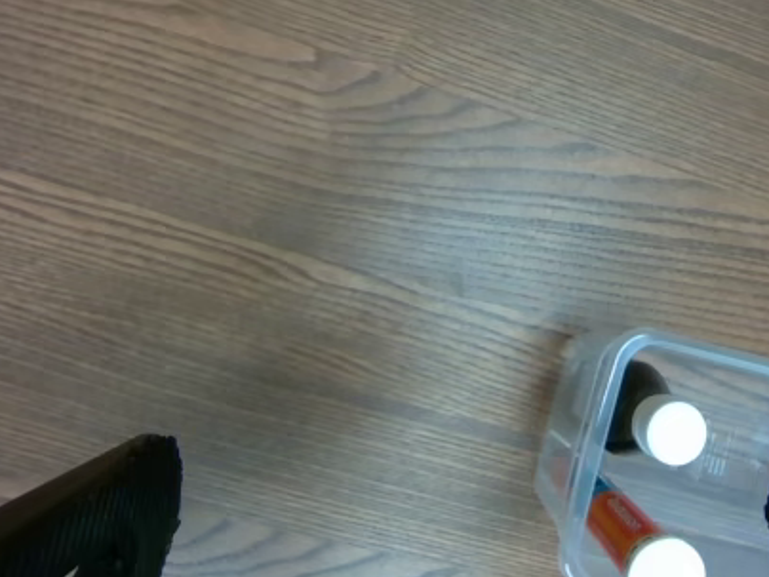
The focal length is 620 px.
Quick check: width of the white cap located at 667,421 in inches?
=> 1.4 inches
